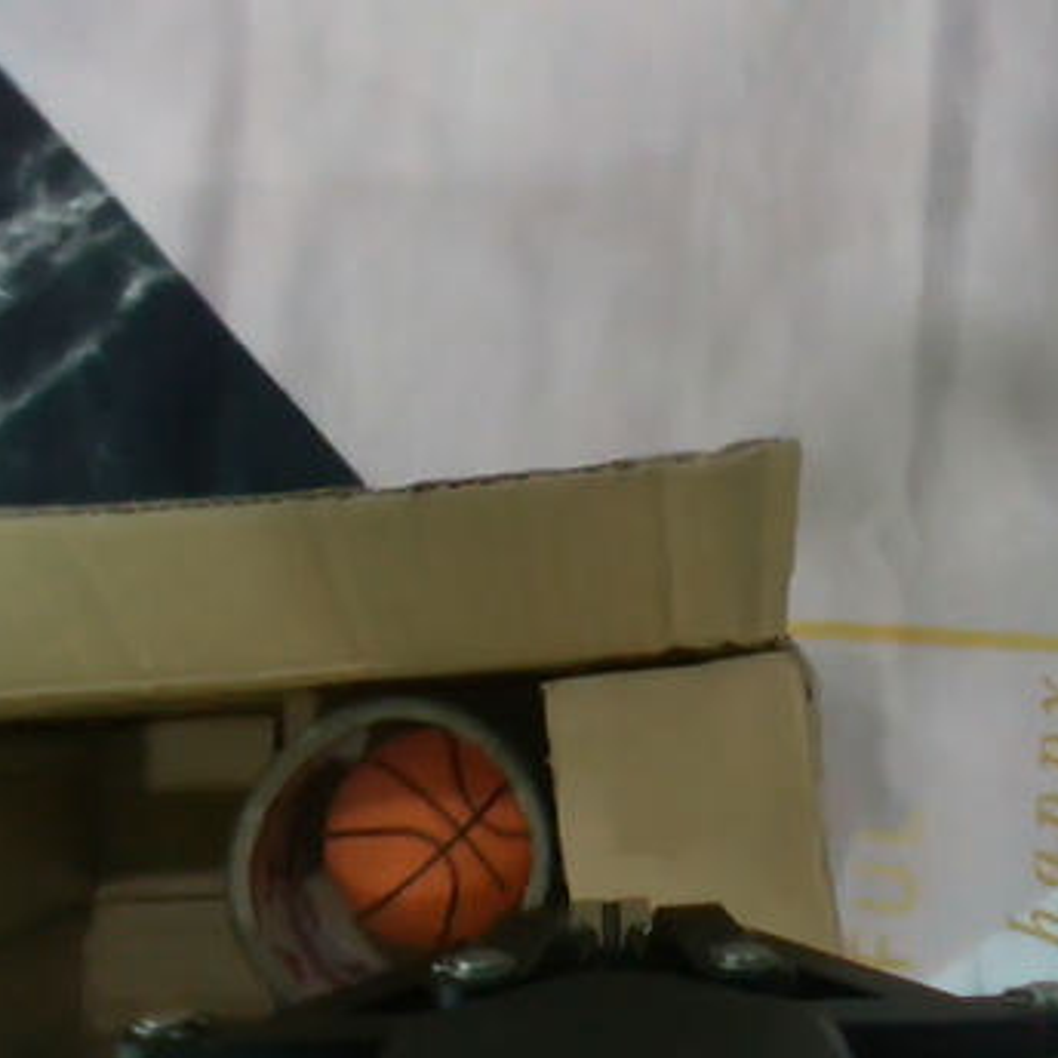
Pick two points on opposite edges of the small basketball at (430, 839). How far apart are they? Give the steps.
Physical size ≈ 5.3 cm
Edge pixels: (342, 895), (511, 789)
Size in pixels = √((511 − 342)² + (895 − 789)²) = 199 px
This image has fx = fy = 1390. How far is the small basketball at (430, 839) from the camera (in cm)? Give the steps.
Depth = focal length × physical size / size in pixels = 1390 × 5.3 / 199 = 37.0 cm
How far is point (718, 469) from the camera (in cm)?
24.3
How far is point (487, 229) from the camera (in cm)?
43.8
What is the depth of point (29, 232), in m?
0.441
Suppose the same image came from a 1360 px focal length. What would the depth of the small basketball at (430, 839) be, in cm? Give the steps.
Depth = focal length × physical size / size in pixels = 1360 × 5.3 / 199 = 36.2 cm
